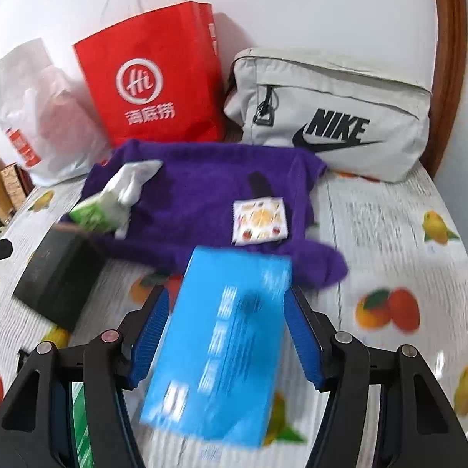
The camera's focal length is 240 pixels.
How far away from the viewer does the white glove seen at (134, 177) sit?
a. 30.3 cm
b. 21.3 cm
a.
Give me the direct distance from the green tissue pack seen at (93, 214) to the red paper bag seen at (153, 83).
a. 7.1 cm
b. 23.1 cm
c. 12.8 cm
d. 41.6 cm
b.
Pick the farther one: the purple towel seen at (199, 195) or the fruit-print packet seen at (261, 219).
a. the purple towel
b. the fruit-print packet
a.
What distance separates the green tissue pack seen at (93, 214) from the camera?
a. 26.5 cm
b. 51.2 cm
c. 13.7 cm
a.
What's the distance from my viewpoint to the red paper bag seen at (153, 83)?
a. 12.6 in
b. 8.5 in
a.
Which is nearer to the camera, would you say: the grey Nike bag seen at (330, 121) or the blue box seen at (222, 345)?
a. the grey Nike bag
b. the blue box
b.
